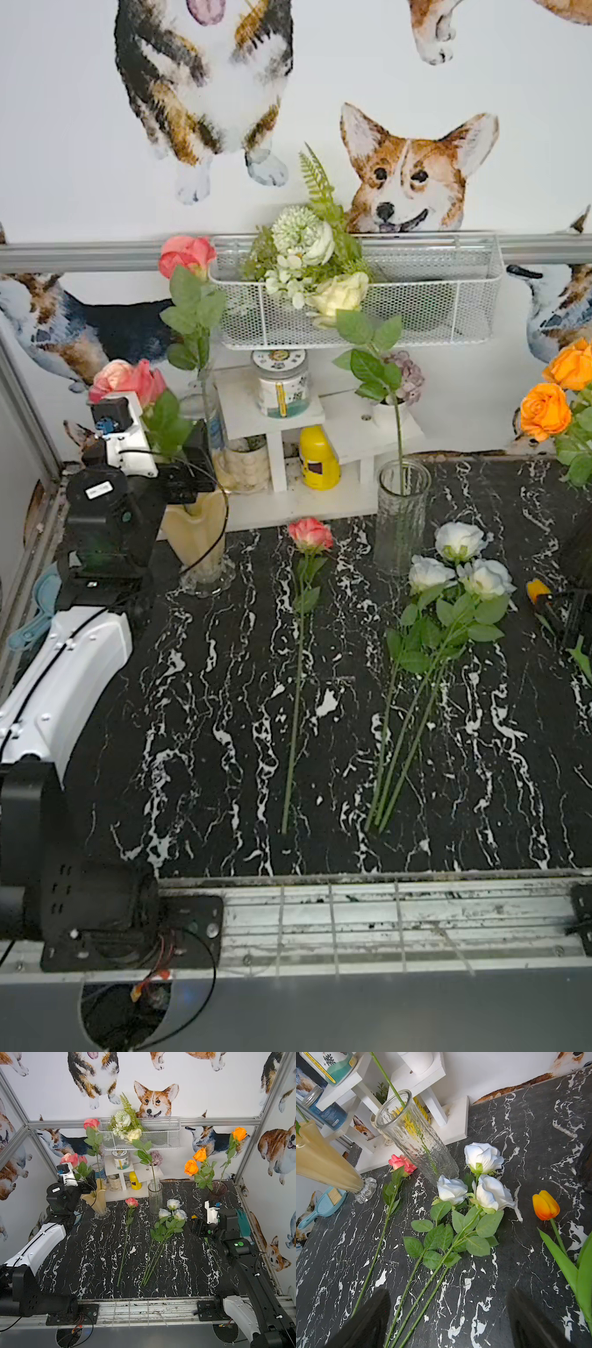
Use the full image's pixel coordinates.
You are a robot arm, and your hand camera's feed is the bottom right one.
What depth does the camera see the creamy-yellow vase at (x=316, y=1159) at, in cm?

41.6 cm

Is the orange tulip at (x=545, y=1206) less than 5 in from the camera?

no

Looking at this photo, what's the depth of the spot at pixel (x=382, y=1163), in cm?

59.9 cm

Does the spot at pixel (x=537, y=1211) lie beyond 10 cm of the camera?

yes

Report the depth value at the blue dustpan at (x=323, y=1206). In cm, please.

66.2 cm

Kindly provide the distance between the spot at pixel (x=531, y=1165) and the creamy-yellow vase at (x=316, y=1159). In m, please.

0.497 m

